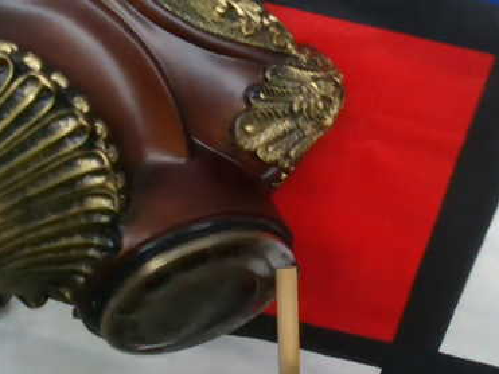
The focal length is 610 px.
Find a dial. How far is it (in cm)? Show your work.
Position in the image: (186, 285)
Endpoints: (85, 324), (288, 249)
Apparent size = sqrt((288 - 85)^2 + (324 - 249)^2) = 216 px
Actual size ≈ 8.3 cm
Distance from the camera = focal length * actual size / apparent size = 610 * 8.3 / 216 = 23.4 cm
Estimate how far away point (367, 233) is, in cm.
31.6
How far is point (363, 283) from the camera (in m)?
0.332
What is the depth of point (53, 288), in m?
0.220
